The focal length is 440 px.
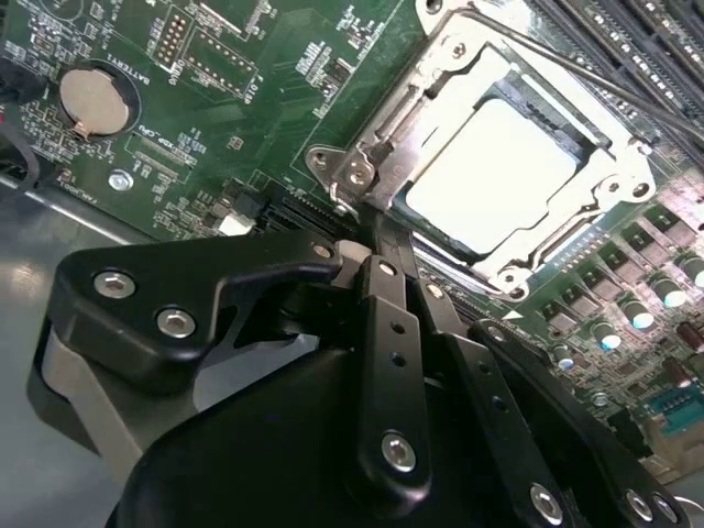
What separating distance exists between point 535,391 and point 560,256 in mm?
82

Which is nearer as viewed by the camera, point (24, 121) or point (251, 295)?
point (251, 295)

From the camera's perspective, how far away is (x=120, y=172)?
0.492ft

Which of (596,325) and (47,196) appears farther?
(596,325)

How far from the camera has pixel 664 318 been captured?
0.602ft

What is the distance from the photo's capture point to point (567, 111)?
13.4 cm

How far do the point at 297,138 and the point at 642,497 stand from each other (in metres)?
0.127

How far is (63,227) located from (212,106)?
0.068 meters

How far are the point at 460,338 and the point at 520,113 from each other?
7.3cm

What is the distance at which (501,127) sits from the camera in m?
0.131

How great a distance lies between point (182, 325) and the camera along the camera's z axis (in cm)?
7.1

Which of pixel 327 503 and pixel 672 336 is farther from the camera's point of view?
pixel 672 336

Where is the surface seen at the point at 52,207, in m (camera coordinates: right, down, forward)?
(-0.104, -0.019, 0.150)

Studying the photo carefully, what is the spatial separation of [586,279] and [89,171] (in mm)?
190

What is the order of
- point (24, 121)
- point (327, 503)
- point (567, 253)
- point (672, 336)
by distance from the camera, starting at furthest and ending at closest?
point (672, 336)
point (567, 253)
point (24, 121)
point (327, 503)

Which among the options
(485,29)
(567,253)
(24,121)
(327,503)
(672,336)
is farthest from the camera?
(672,336)

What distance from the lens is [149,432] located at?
6.3 centimetres

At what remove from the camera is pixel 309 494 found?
59 mm

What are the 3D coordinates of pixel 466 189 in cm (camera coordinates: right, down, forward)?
(3.8, -2.4, 14.3)

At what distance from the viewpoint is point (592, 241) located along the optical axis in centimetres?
16.3

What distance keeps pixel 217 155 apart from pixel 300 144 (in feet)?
0.095

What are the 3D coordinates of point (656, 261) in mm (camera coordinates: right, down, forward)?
(113, 0, 159)

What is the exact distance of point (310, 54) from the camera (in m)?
0.128
